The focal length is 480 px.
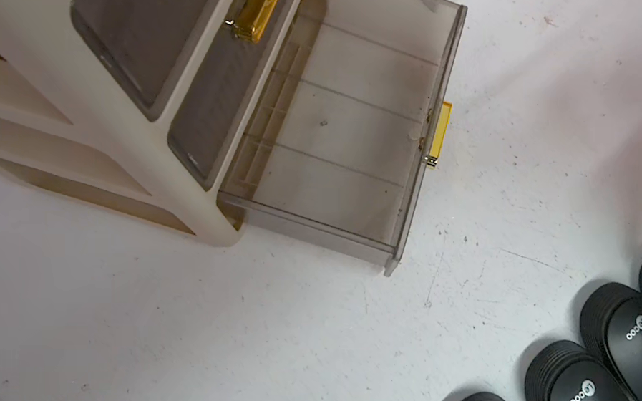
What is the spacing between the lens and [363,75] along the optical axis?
40.1 cm

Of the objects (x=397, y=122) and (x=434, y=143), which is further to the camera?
(x=397, y=122)

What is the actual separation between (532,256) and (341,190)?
155 millimetres

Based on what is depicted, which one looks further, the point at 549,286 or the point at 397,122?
the point at 397,122

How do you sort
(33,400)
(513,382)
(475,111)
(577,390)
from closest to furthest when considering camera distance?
(577,390) < (513,382) < (33,400) < (475,111)

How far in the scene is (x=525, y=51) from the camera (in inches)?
15.93

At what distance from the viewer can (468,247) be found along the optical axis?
35.4 cm

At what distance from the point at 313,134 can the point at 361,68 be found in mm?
70

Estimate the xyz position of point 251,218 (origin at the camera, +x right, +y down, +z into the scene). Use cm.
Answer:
(-4.4, 1.2, 35.9)

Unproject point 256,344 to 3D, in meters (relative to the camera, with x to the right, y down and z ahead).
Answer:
(-0.040, 0.092, 0.346)

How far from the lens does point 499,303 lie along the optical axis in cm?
33.9

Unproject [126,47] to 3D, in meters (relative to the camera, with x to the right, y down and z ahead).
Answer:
(-0.064, -0.050, 0.186)

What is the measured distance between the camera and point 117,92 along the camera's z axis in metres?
0.185

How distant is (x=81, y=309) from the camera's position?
364 millimetres

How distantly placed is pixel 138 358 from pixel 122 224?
88 millimetres

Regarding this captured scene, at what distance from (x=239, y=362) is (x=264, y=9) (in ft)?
0.695

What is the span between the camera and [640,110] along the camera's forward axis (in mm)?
378

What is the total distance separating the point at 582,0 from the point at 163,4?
394mm

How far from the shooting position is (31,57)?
0.161m

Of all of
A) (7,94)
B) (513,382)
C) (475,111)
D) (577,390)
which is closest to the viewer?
(7,94)

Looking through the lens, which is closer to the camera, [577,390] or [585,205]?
[577,390]

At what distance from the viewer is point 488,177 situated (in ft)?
1.214

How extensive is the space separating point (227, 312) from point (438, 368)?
15.1 centimetres
